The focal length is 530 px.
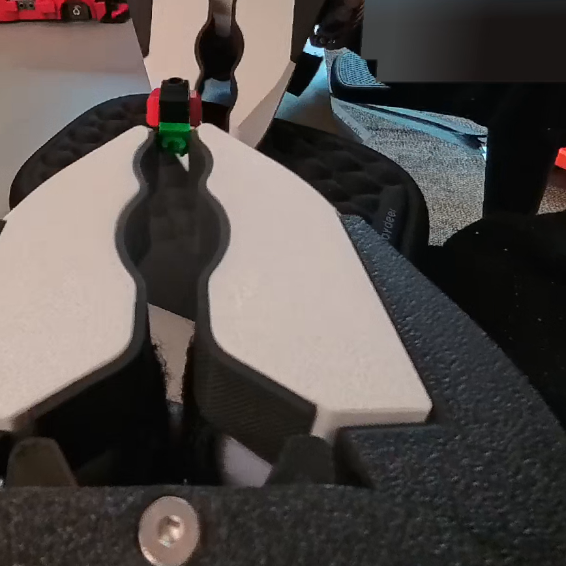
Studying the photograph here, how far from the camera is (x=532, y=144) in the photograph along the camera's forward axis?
1.523ft

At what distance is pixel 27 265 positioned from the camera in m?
0.080

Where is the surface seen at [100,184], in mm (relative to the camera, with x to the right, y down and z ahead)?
(-36, -20, 98)

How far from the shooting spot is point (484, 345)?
3.23 inches

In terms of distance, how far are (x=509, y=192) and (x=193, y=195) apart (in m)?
0.373

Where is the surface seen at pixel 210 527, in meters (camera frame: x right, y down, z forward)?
(-0.008, 0.022, 0.056)

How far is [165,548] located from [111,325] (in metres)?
0.028

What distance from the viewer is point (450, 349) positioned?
8.1 cm

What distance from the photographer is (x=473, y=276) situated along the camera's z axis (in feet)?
0.779

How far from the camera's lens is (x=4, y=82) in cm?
30.1

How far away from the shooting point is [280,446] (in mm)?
77

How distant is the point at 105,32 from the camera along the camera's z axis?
365 millimetres

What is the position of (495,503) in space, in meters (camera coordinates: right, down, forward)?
(0.021, 0.021, 0.067)

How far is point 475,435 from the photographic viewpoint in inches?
2.85
